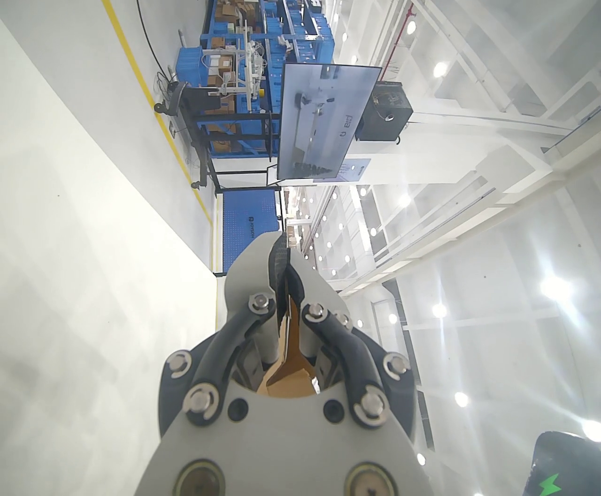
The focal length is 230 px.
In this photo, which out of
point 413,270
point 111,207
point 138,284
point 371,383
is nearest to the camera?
point 371,383

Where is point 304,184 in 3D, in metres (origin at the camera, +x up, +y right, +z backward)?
(1.188, 0.302, -3.935)

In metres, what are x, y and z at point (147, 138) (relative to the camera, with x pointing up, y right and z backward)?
(0.850, -1.041, -1.626)

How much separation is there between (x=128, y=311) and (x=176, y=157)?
90.12 inches

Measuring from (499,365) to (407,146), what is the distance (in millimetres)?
3931

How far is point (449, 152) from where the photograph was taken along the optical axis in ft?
11.82

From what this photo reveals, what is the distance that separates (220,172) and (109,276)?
3360 mm

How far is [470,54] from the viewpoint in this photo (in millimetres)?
3191

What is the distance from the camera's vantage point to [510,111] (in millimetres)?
3057

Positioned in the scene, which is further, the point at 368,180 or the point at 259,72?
the point at 368,180

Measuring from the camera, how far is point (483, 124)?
130.18 inches

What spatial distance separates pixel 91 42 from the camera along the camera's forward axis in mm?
1011

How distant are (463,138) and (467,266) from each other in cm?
231.2

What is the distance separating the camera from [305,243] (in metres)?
7.04

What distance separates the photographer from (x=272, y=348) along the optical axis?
9.8cm

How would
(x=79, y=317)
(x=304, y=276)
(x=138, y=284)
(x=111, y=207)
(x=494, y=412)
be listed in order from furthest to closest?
1. (x=494, y=412)
2. (x=138, y=284)
3. (x=111, y=207)
4. (x=79, y=317)
5. (x=304, y=276)

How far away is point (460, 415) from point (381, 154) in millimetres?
4904

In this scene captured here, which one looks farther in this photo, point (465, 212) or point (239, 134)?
point (465, 212)

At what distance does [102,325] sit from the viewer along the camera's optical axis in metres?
0.27

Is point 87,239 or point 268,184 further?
point 268,184

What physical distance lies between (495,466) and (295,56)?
284.31 inches

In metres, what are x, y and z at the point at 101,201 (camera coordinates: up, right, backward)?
(0.063, -0.232, -0.271)

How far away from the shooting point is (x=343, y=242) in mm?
6579
